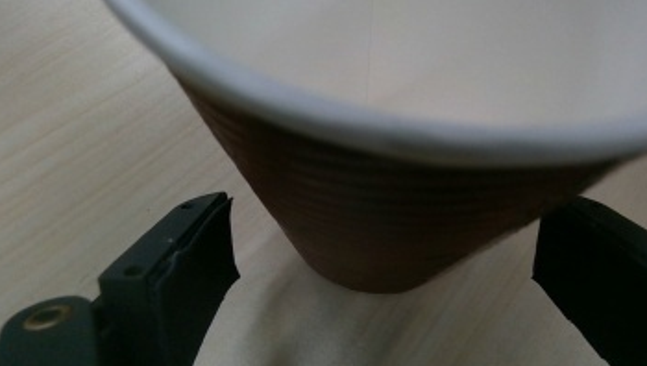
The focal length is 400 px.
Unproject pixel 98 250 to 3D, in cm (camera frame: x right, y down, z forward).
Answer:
(-7.7, 2.3, 14.2)

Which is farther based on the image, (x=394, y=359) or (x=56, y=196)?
(x=56, y=196)

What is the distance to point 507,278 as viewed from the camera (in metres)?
0.133

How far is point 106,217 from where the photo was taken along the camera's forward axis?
14.8 centimetres

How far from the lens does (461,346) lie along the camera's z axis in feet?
0.404

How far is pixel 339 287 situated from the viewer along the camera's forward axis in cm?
13.4

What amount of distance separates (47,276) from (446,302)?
13.4cm

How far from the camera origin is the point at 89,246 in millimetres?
143

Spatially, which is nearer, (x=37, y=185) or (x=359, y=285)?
(x=359, y=285)

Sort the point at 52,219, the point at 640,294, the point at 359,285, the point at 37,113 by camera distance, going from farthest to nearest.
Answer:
the point at 37,113 → the point at 52,219 → the point at 359,285 → the point at 640,294

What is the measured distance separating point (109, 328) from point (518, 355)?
4.51 inches

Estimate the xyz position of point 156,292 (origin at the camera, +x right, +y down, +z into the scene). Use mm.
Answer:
(-27, 18, 65)

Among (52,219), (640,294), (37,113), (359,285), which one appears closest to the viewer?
(640,294)

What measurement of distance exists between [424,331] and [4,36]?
0.223 m

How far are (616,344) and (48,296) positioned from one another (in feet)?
0.512

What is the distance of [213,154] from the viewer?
0.160 meters

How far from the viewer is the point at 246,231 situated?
14.4 centimetres

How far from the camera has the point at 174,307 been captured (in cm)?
7.0

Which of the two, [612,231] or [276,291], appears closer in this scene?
[612,231]

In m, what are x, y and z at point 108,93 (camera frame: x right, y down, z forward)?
(-0.091, -0.038, 0.175)

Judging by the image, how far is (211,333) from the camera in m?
0.128

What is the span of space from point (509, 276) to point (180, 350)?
0.108 m

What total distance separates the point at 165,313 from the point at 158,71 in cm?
14.2
